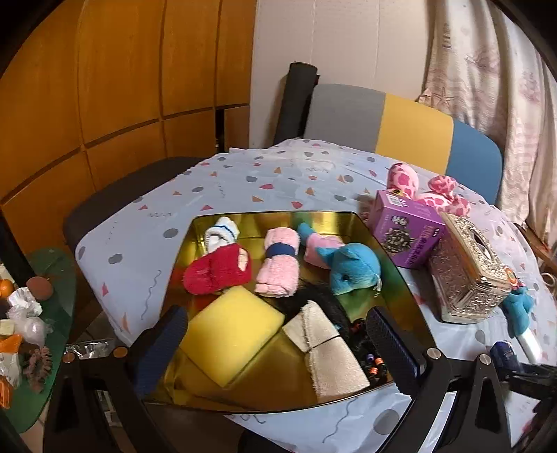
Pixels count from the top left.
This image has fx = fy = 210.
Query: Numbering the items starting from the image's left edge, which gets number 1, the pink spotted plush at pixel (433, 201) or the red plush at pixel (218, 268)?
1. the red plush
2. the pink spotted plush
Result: 1. the red plush
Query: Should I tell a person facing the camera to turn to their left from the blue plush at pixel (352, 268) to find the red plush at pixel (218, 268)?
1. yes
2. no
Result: 2. no
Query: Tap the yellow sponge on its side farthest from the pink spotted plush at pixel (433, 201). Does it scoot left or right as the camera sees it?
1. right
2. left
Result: 1. right
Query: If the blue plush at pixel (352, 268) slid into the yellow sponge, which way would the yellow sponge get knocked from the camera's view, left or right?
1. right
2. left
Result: 2. left
